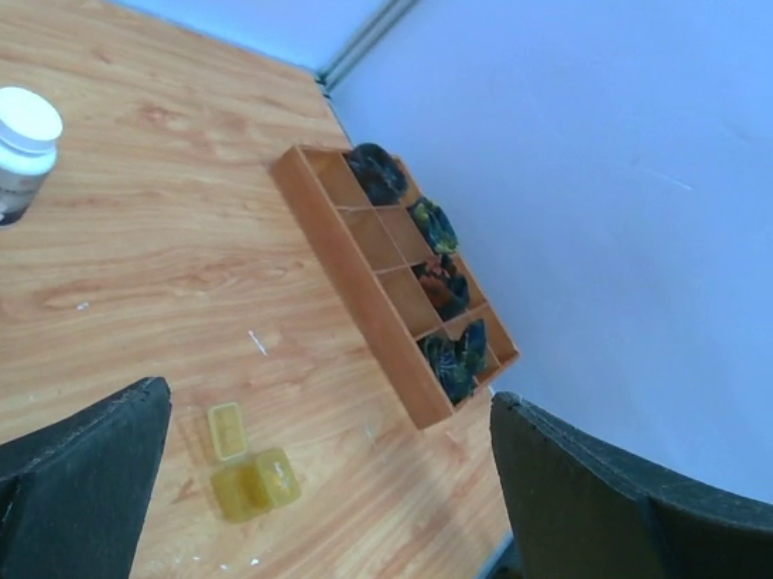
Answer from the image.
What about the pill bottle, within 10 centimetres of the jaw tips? no
